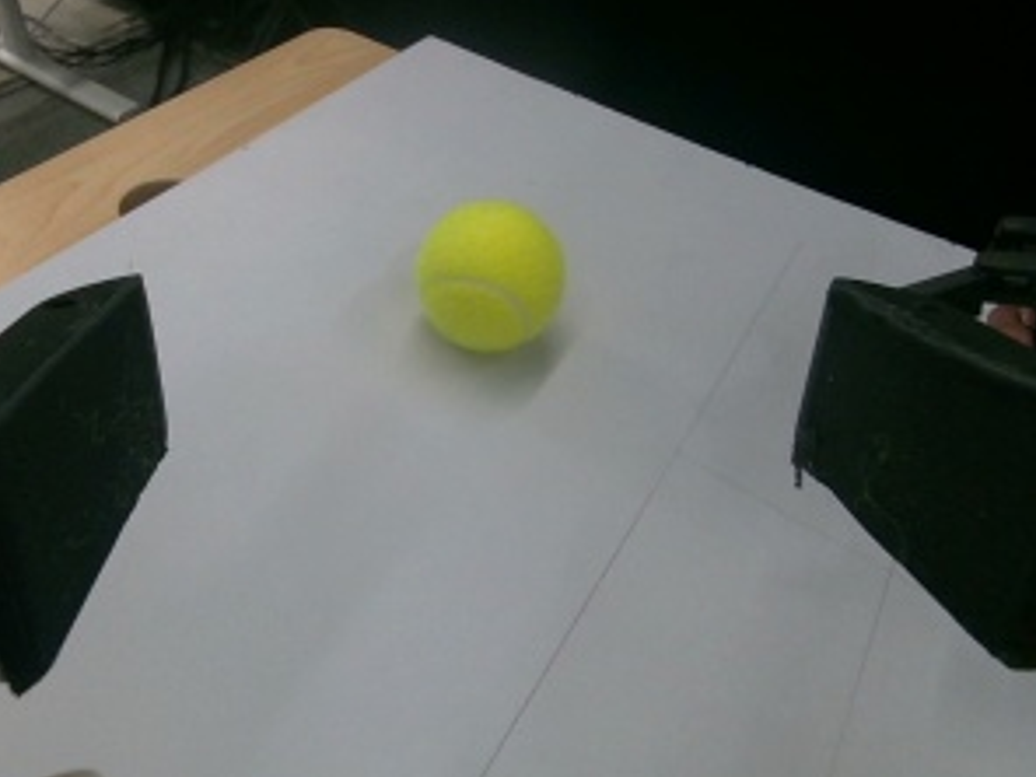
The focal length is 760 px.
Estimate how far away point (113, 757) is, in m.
0.227
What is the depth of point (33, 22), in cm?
196.8
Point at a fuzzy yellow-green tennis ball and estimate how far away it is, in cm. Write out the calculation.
Location: (491, 250)
Edges: (490, 201), (490, 351)
Size in the image = 351 - 201 = 150 px
Physical size ≈ 6.4 cm
Distance from the camera = focal length × physical size / size in the image = 760 × 6.4 / 150 = 32.4 cm
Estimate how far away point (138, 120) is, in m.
0.503
